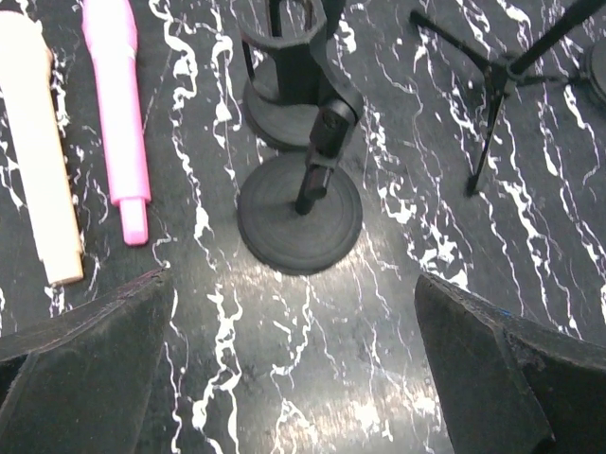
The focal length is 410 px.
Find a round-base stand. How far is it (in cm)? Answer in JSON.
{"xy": [299, 243], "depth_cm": 36.1}
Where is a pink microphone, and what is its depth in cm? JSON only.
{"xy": [110, 28], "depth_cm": 35.3}
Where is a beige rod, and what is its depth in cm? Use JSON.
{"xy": [18, 56], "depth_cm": 33.3}
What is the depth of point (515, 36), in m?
0.470
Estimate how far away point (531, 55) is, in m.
0.375
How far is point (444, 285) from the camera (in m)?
0.127
